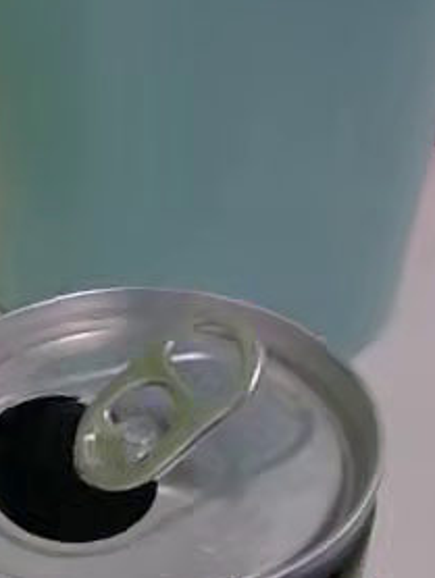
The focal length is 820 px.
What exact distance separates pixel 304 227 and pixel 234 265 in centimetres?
2.1

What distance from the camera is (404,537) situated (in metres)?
0.206

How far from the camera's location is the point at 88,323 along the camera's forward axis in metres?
0.117

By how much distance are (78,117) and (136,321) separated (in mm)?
103

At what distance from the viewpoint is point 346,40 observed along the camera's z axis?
19.8 cm

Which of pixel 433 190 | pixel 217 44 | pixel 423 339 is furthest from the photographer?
pixel 433 190

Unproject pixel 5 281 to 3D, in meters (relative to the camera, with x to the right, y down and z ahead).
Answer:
(-0.069, -0.002, 0.263)

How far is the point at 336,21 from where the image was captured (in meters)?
0.194

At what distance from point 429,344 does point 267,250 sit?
3.38 inches

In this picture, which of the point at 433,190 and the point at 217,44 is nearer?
the point at 217,44

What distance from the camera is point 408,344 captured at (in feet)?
0.916

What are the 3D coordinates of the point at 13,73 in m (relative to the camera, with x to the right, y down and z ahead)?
(-0.053, -0.055, 0.211)

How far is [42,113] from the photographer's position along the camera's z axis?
21.1 cm

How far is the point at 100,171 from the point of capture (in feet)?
0.696

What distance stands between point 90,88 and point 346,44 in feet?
0.202

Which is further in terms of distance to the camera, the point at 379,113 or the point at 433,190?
the point at 433,190

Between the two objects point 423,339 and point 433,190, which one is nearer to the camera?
point 423,339

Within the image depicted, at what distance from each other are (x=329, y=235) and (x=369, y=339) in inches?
2.18

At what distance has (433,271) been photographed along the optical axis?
1.054 feet

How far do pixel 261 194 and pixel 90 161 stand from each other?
0.147ft

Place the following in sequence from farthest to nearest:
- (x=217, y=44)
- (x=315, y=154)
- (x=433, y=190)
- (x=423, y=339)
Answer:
(x=433, y=190), (x=423, y=339), (x=315, y=154), (x=217, y=44)

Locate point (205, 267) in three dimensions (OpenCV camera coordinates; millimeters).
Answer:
(-4, -6, 223)

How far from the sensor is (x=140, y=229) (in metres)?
0.218
